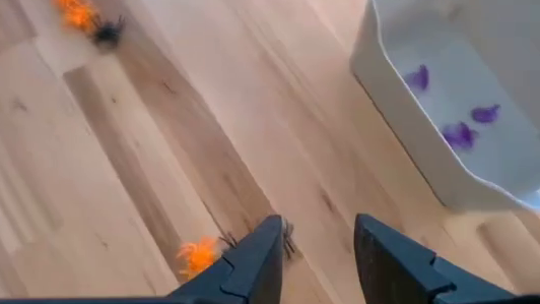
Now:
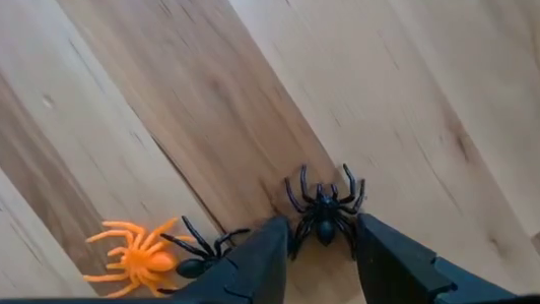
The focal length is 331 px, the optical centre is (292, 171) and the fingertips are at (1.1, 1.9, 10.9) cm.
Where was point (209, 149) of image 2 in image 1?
[224, 206]
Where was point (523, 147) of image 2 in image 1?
[352, 206]
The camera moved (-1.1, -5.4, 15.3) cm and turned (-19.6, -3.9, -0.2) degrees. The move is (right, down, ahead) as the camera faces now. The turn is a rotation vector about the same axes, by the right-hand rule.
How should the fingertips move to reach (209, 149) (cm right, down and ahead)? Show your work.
In image 1: (224, 206)
Lens distortion: small
Corrected for the turn = (224, 206) rotated by (19.6, 3.9, 0.2) degrees = (246, 91)
Parallax in y = 91 − 149 = -58 px
Pixels from centre = 91 − 171 = -80 px
Depth = (focal length × move down − pixels from centre × move ahead) / parallax = (331 × (-5.4) − (-80) × 15.3) / (-58) = (-1787.4 − (-1224)) / (-58) = -563.4 / (-58) = 9.7 cm
Right of the camera = (x − centre x) × depth / focal length = (209 − 292) × 9.7 / 331 = -2.4 cm
Down from the camera = (y − centre y) × depth / focal length = (149 − 171) × 9.7 / 331 = -0.6 cm
From the fingertips = (right, down, depth) − fingertips = (-2.4, -0.6, 9.7) − (1.1, 1.9, 10.9) = (-3.5, -2.5, -1.2) cm
Would closing now pinch that exact spot? no
